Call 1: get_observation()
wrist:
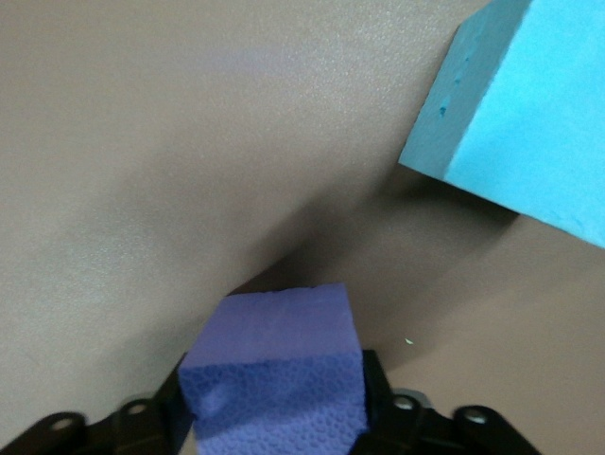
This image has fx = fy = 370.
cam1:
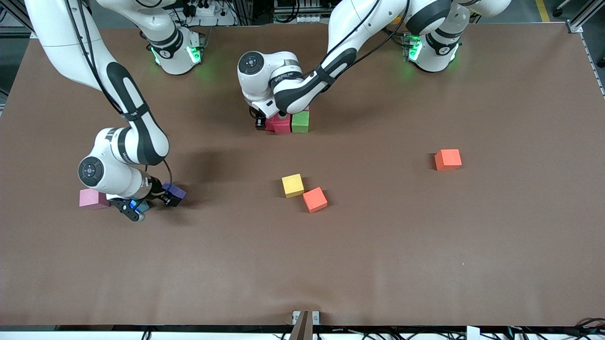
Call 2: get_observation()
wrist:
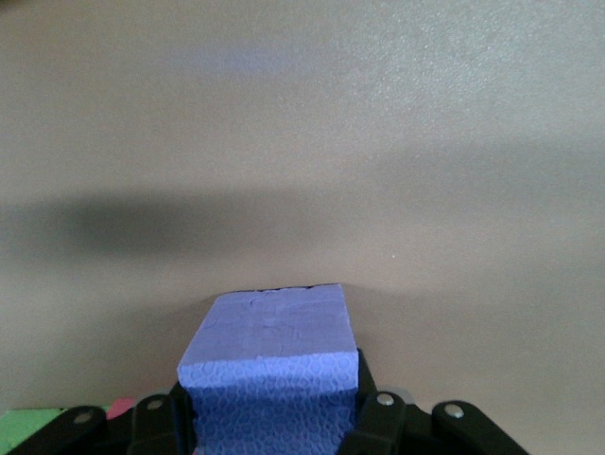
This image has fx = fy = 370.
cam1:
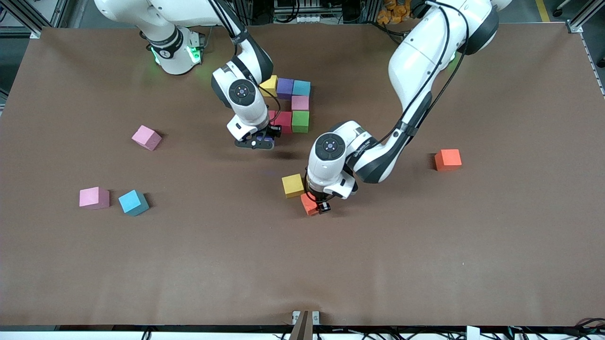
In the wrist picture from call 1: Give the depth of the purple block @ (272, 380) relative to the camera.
11.4 centimetres
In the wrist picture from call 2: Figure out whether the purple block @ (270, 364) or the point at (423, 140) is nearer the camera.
The purple block @ (270, 364)
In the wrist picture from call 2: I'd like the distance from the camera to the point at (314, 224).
16.9 centimetres
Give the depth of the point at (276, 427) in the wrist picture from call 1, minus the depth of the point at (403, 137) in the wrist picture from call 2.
-4.3 centimetres
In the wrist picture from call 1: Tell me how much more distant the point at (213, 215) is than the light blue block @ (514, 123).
6.8 centimetres
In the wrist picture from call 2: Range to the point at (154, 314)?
18.1 centimetres
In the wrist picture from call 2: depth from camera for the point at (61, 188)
16.7 centimetres
